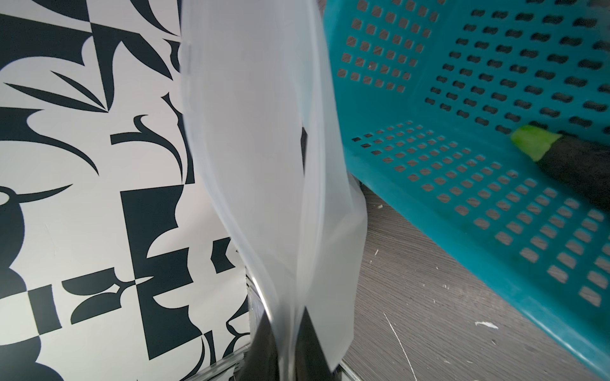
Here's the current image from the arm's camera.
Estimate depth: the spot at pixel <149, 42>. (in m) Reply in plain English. Somewhere near 0.487 m.
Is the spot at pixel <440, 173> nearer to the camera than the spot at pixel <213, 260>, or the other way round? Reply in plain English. The spot at pixel <440, 173> is nearer the lens.
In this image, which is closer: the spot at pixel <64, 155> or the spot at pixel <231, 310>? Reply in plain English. The spot at pixel <64, 155> is in front.
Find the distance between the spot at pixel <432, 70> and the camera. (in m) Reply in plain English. 0.196 m, roughly.
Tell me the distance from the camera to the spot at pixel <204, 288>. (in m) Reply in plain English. Roughly 0.628 m from the viewpoint.
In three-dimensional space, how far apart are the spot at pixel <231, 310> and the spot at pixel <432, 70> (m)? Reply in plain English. About 0.743 m, straight-line.
